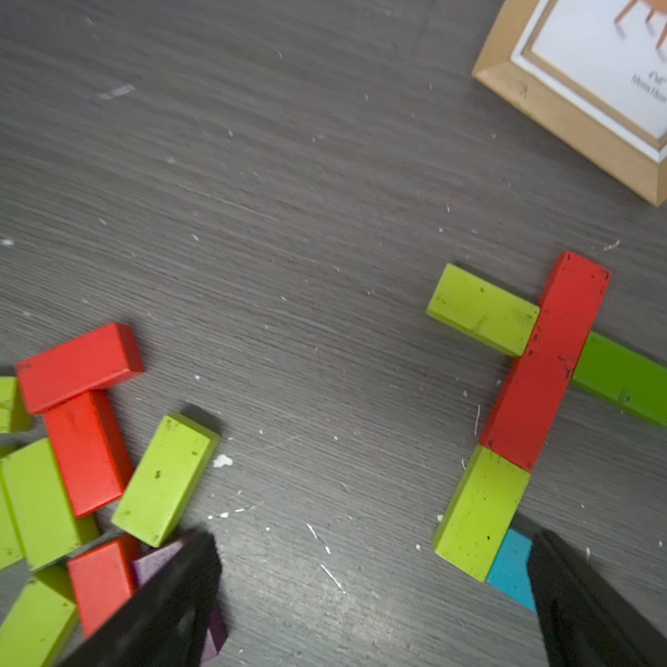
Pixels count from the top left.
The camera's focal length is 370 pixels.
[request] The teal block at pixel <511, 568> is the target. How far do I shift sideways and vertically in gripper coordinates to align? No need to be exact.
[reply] 7 cm right / 11 cm down
